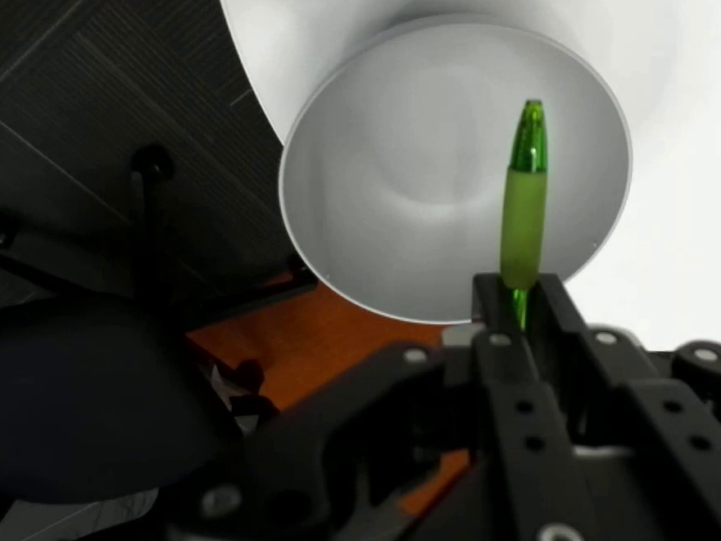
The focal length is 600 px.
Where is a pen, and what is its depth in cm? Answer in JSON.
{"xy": [525, 222], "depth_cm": 16.0}
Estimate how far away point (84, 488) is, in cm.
106.7
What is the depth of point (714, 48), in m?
0.319
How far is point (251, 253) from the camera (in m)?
1.346
